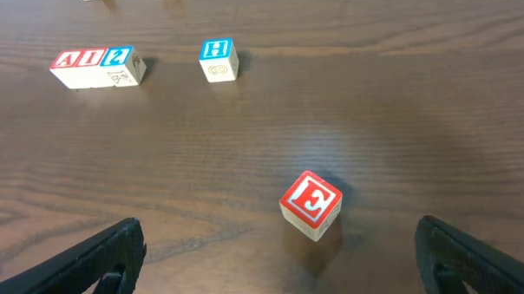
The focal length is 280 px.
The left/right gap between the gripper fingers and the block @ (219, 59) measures 5.5 cm left.
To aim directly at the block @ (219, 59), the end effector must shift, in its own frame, up.
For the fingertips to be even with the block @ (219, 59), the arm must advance 20.4 cm.
